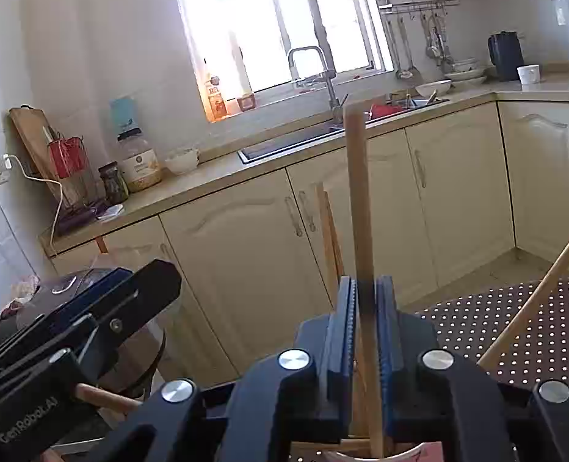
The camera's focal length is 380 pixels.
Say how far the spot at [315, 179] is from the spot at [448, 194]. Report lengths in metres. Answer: 0.516m
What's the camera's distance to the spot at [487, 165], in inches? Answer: 50.9in
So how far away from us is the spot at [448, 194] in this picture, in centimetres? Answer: 129.1cm
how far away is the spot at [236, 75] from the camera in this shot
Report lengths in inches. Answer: 65.8in
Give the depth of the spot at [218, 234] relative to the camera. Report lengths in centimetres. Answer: 118.2cm
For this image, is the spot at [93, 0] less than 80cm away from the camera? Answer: no
